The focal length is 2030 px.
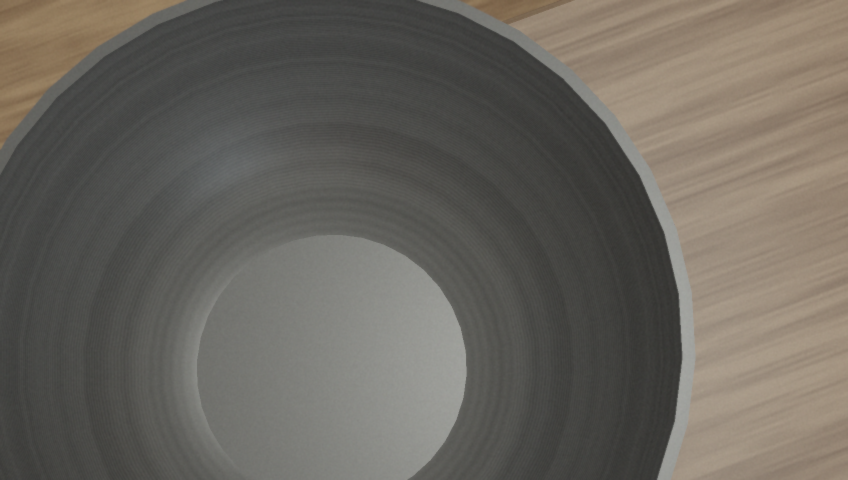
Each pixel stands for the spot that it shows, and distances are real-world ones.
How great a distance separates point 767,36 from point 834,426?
0.107 meters

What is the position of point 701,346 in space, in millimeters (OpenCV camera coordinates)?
(73, 28, 537)

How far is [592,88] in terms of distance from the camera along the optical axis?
21.64 inches

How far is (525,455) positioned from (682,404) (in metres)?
0.064

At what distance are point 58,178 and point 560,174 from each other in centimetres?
12.5

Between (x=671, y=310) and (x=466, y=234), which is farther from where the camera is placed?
(x=466, y=234)

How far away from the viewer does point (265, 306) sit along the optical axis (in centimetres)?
53.6

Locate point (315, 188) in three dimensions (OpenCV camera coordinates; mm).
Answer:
(-29, -14, 539)

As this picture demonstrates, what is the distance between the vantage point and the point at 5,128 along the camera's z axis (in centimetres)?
144.2

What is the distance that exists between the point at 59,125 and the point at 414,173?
0.315 feet

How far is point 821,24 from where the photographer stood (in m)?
0.552

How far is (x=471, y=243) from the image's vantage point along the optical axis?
53.5cm

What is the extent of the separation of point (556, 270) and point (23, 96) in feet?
3.232

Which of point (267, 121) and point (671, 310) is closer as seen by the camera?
point (671, 310)

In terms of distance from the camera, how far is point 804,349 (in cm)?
53.7

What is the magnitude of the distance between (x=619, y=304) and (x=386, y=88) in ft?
0.267

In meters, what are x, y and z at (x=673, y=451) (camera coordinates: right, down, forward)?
(0.057, 0.049, 0.467)

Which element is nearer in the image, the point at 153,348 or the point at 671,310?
the point at 671,310

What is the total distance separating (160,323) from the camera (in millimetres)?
533

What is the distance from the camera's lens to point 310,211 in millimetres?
539

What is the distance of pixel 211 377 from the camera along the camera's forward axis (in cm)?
53.3
